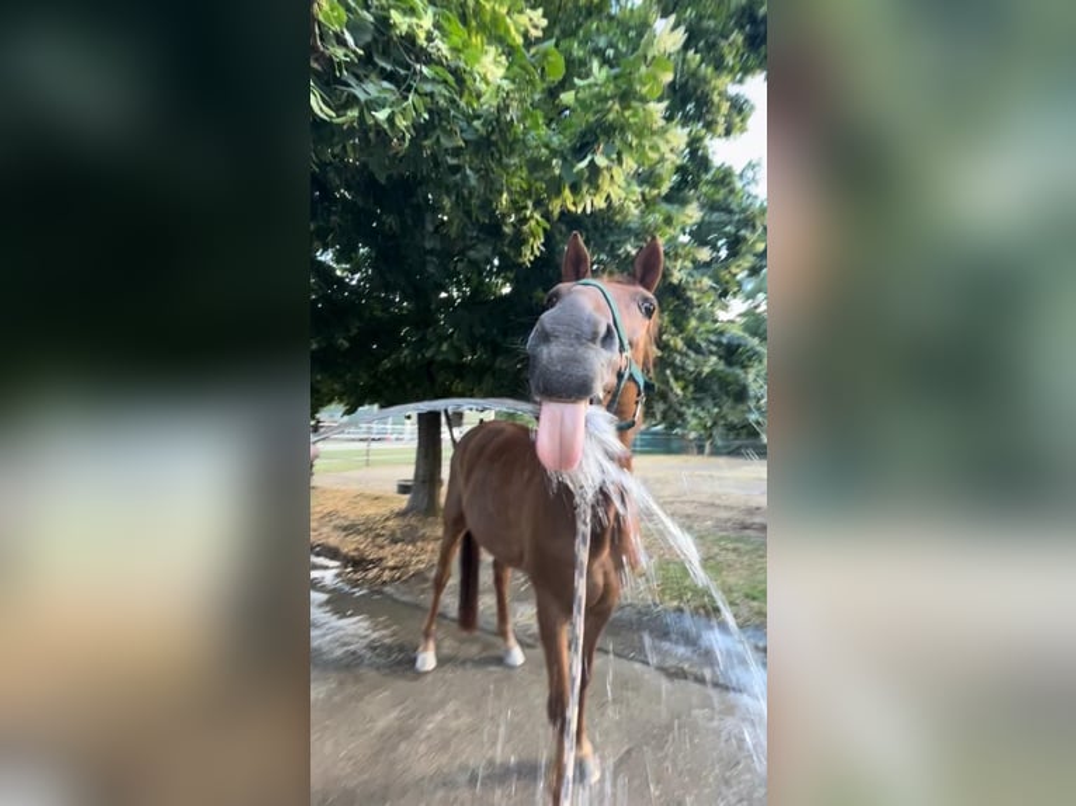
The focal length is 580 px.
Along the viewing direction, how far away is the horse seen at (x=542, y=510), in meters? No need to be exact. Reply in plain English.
Relative to the camera, the horse seen at (x=542, y=510) sits at a depth of 2.1 m.

